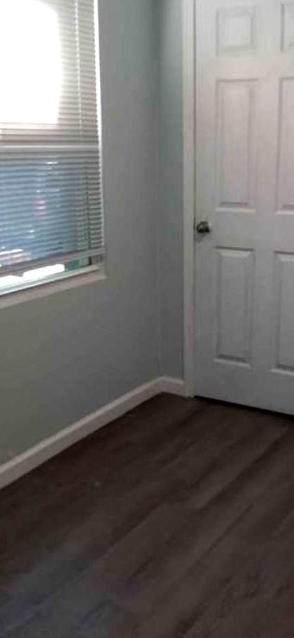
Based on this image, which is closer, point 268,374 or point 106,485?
point 106,485

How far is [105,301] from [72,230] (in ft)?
1.32

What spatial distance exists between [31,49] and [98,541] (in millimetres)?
1800

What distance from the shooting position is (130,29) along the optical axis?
3.22 metres

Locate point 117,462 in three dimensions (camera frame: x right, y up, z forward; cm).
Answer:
(-12, -60, 303)

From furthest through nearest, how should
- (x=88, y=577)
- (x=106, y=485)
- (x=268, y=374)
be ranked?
(x=268, y=374), (x=106, y=485), (x=88, y=577)

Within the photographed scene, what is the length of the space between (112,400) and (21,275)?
88 cm

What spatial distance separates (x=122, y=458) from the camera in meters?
3.07

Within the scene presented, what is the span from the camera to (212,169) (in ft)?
11.0

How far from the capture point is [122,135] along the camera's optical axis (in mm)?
3267

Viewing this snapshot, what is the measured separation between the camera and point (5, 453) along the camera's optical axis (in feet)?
9.32

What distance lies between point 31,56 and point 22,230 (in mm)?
651

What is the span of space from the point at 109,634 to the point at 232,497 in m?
0.83

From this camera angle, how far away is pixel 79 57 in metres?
2.97

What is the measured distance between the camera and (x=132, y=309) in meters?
3.52

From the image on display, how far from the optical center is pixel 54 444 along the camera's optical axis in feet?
10.1

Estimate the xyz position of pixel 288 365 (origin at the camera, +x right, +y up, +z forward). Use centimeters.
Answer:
(66, -21, 336)

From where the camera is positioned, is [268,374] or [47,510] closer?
[47,510]

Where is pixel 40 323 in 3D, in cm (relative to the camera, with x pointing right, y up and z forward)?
(-43, -2, 294)

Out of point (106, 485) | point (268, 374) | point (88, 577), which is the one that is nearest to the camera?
point (88, 577)

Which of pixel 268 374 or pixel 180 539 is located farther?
pixel 268 374

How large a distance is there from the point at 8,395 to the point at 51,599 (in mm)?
863

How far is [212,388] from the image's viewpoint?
362 centimetres
